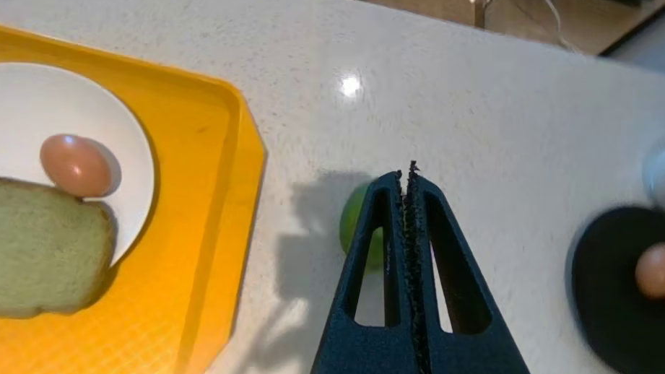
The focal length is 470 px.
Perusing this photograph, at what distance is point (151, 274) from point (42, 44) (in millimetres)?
220

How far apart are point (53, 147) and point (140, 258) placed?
108 mm

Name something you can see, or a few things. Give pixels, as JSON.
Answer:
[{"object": "lime", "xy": [355, 229]}]

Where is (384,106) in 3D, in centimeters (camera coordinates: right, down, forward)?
(5.6, -8.5, 49.5)

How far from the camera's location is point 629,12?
6.065 feet

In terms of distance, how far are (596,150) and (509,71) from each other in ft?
0.47

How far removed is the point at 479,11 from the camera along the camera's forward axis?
5.340 ft

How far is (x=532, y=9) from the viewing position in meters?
1.73

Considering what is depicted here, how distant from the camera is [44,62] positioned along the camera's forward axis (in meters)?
0.42

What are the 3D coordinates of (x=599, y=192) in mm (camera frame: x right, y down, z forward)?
(316, 6, 528)

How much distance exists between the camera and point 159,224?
40.8 cm

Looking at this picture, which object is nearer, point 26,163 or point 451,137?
point 26,163

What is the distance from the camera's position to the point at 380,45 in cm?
51.4

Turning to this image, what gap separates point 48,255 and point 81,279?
0.03 m

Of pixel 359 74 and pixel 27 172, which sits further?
pixel 359 74

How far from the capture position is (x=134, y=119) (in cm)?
41.2

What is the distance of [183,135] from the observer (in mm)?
437

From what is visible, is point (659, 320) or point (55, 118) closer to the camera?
point (55, 118)
